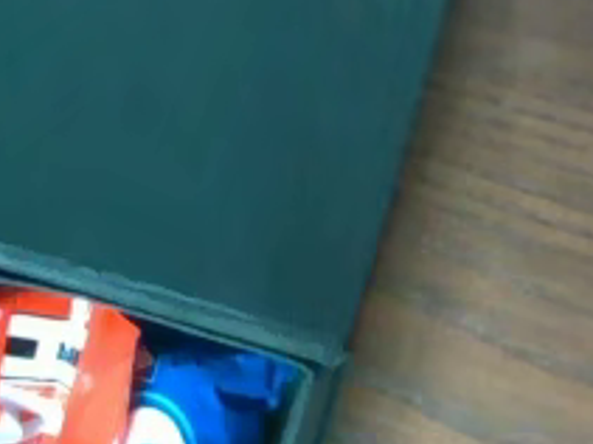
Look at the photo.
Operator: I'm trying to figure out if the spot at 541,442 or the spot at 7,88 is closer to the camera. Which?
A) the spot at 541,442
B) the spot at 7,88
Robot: B
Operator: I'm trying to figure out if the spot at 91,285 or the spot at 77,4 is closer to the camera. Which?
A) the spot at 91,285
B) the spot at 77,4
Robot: A
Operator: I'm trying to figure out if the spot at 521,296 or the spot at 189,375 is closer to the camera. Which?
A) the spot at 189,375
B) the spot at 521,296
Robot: A
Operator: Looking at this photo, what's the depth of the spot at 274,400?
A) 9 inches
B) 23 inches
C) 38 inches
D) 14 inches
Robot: A
